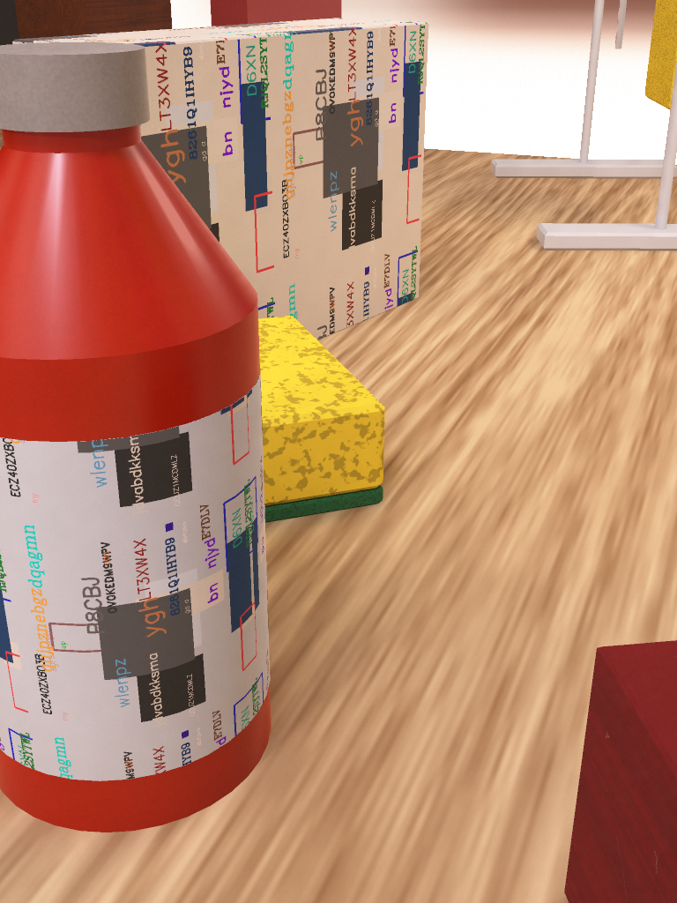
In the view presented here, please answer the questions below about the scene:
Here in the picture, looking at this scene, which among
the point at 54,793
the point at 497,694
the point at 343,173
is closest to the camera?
the point at 54,793

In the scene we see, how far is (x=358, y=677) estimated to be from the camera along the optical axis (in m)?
0.282

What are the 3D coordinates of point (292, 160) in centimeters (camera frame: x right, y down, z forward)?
(-2.1, -13.3, 47.6)

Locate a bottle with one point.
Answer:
(122,464)

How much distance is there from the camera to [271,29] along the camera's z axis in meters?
0.475

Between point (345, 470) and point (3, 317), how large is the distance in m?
0.187

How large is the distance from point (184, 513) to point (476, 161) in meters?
0.855

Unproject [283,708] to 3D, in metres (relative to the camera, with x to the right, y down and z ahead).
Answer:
(-0.014, 0.067, 0.270)

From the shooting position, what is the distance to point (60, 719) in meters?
0.219

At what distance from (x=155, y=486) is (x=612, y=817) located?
0.340 feet

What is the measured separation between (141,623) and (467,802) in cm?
8.9

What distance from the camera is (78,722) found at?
0.718 ft

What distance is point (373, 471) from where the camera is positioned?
1.195 feet

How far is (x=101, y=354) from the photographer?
185mm

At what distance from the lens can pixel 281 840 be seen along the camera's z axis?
0.755 ft

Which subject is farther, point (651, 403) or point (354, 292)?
point (354, 292)

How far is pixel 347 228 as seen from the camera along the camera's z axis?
1.719ft

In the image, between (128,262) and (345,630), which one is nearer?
(128,262)
